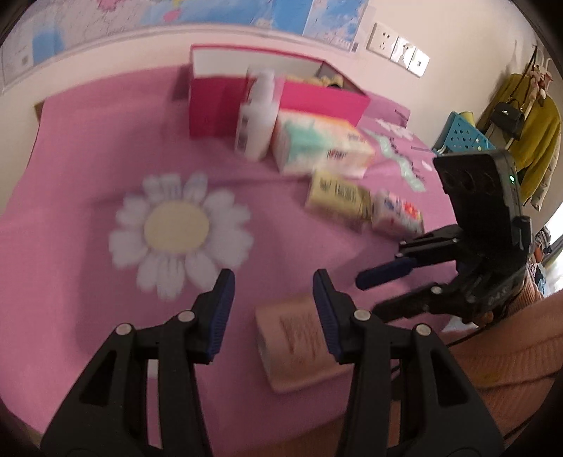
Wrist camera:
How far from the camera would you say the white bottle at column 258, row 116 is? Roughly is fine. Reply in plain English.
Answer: Around 22 centimetres.
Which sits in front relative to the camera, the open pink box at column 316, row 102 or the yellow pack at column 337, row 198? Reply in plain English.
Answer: The yellow pack is closest.
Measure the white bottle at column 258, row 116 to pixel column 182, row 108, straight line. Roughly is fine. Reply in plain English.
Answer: Roughly 19 centimetres.
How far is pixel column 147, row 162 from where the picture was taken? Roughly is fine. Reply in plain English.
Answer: 22 centimetres.
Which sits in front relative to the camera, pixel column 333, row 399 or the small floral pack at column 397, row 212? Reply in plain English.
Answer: Pixel column 333, row 399.
